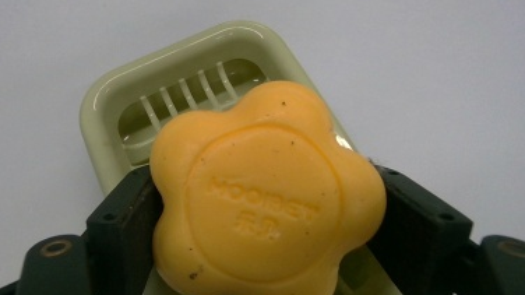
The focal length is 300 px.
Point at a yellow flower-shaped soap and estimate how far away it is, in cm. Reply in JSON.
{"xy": [272, 195], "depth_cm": 6.7}
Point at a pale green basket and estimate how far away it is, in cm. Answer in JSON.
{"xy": [197, 76], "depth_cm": 12.9}
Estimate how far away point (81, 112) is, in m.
0.11
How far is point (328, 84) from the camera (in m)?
0.15
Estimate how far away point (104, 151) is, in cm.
10.9
